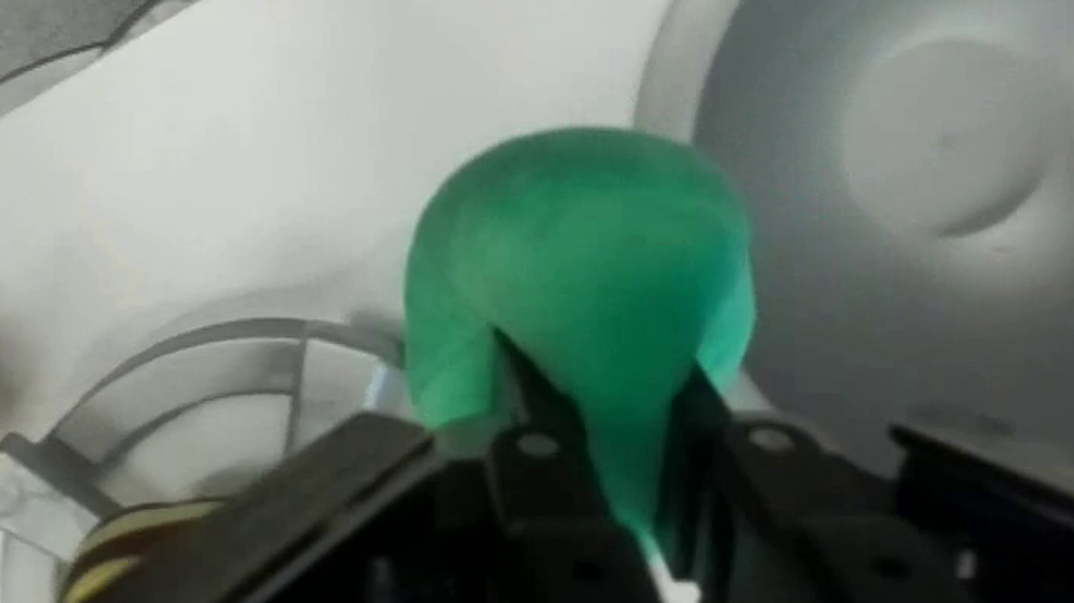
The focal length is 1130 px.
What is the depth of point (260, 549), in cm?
10.5
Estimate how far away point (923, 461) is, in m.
0.123
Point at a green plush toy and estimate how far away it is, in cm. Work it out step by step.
Pixel: (576, 242)
Edges: (408, 254), (738, 375)
Span in pixels = sqrt((738 - 408)^2 + (375 - 254)^2) = 351 px
Actual span: about 4.9 cm
Distance from the camera = focal length * actual span / span in pixels = 1130 * 4.9 / 351 = 15.8 cm
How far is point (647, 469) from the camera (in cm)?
14.6
